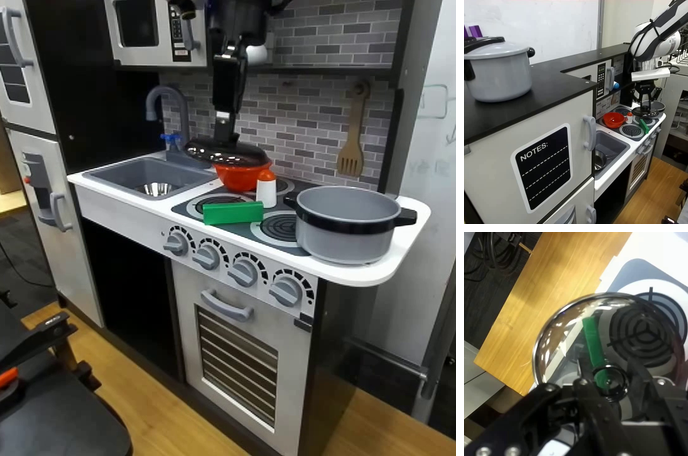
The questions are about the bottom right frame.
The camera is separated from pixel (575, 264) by 30.1in.
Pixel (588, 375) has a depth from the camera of 5.5in.
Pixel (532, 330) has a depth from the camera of 32.5in.
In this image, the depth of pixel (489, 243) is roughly 16.4in.
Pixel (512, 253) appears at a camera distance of 20.0in.
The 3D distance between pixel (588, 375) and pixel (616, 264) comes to 6.8in.
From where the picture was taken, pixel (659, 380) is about 5.1in away.
